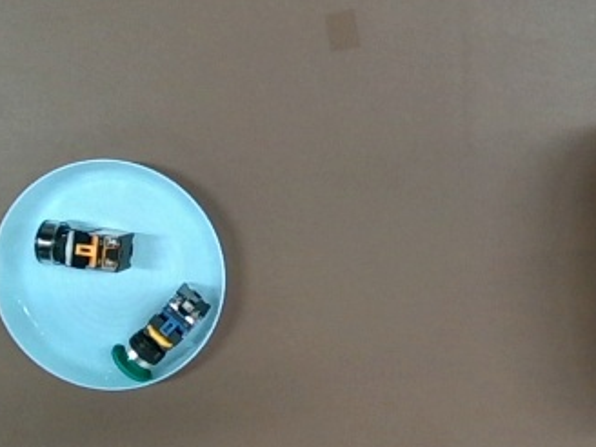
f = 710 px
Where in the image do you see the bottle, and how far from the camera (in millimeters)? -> no bottle in this image
Does the blue plate @ (75, 313) sit beyond the 400 mm mark from the camera? -> yes
Give me the range from the camera to the point at (560, 422). [millimeters] -> roughly 568 mm
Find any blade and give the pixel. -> not in the image
Is it more than 1000 mm from the camera to the point at (538, 111)? -> no
